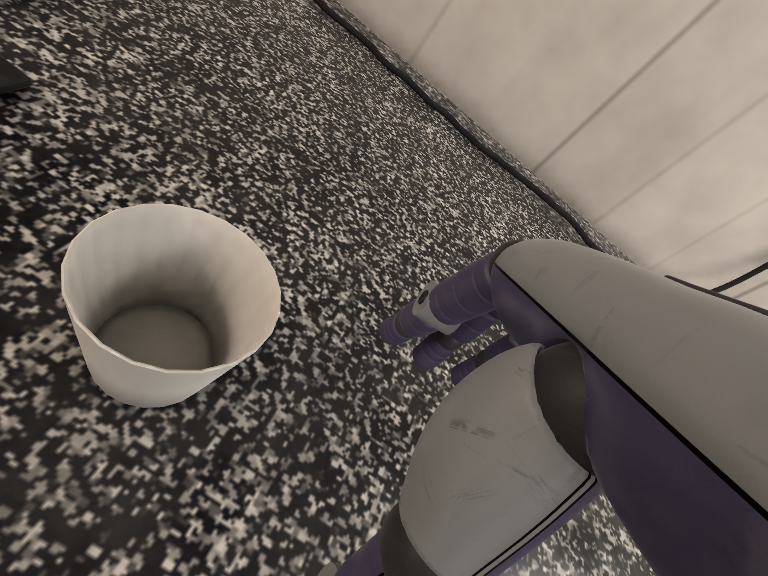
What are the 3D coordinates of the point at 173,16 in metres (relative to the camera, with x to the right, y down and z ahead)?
(-0.250, -0.323, 0.502)

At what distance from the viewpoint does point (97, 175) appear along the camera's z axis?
332mm

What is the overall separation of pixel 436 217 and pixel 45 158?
1.380 ft

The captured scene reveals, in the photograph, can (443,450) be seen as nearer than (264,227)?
Yes

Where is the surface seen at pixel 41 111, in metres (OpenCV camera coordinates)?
(-0.272, -0.140, 0.336)

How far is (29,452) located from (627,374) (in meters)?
0.283

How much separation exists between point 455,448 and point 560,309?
1.39 inches

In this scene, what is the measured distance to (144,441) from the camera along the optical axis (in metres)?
0.253

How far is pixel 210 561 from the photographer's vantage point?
23.8cm

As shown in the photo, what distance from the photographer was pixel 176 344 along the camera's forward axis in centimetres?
29.0

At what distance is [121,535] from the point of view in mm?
224

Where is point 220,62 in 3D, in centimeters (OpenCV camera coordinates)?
(-19.5, -26.9, 50.4)

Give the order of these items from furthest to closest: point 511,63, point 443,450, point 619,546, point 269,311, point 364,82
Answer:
point 511,63
point 364,82
point 619,546
point 269,311
point 443,450

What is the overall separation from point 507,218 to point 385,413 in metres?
0.463

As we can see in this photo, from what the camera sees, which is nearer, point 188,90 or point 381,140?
point 188,90

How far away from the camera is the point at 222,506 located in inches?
10.09

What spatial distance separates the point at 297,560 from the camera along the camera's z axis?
0.861 feet

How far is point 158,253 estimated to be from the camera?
26.6 centimetres

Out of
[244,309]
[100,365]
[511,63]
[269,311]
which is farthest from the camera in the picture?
[511,63]

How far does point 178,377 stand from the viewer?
20.4cm

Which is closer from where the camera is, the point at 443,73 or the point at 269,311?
the point at 269,311

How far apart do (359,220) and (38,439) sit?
1.119ft

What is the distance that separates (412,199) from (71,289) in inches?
17.00
